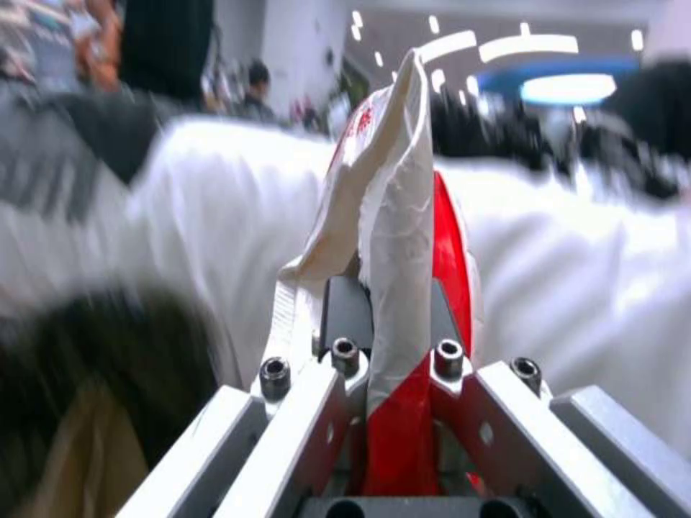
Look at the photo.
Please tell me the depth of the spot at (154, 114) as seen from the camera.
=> 42.1cm or so.
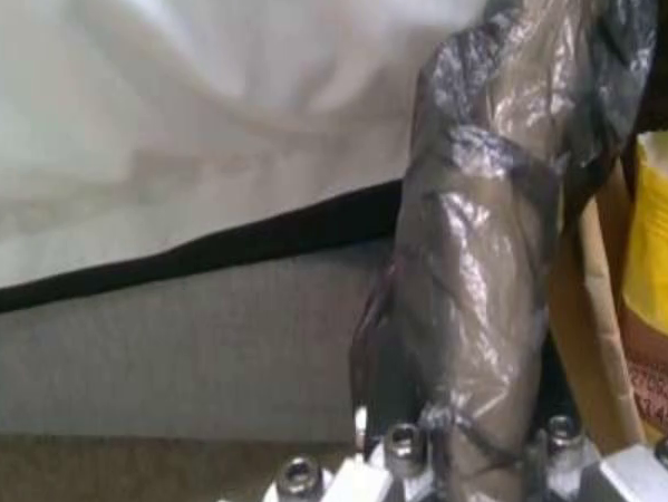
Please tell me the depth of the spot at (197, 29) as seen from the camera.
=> 14.9cm or so.
